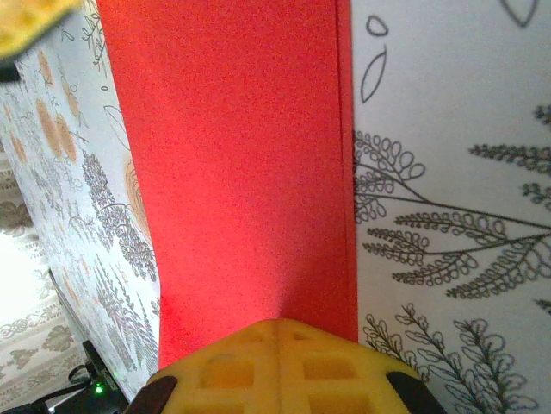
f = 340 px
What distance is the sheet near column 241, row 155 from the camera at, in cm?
7.9 cm
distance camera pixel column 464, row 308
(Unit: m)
0.053 m
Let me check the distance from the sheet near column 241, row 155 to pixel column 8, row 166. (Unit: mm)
657 mm
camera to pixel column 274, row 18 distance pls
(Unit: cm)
5.9 cm
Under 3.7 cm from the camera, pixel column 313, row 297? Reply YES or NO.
NO
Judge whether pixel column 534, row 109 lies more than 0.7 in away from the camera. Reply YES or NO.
YES
